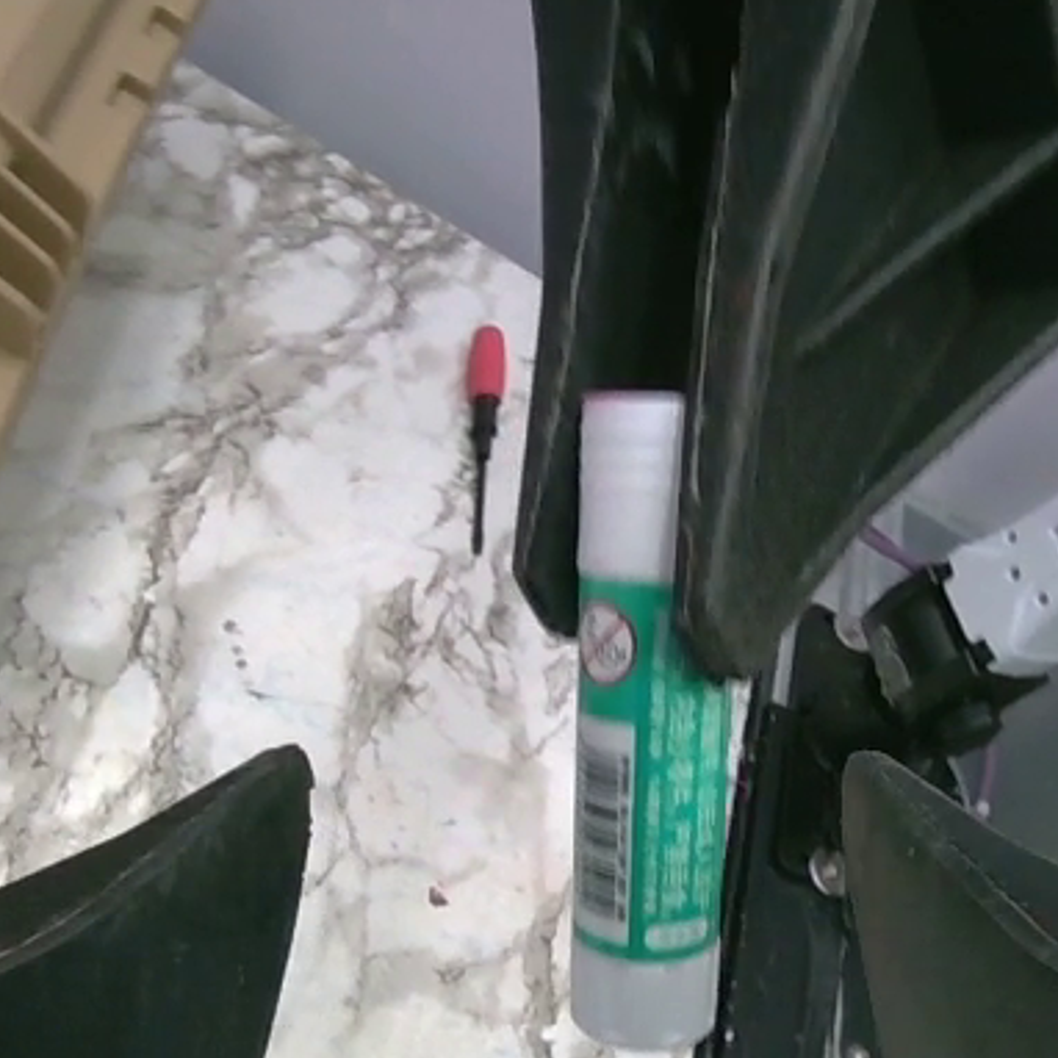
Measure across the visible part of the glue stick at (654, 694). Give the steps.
Real size ≈ 8.0 cm
Edges: (648, 1051), (660, 391)
Size in pixels = √((660 − 648)² + (1051 − 391)²) = 660 px
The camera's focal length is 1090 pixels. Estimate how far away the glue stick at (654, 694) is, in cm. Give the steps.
Depth = focal length × real size / size in pixels = 1090 × 8.0 / 660 = 13.2 cm
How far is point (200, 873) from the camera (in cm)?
11.0
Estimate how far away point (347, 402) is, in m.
0.61
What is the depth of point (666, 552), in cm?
12.2
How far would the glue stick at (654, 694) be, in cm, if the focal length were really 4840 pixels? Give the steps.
Depth = focal length × real size / size in pixels = 4840 × 8.0 / 660 = 58.7 cm
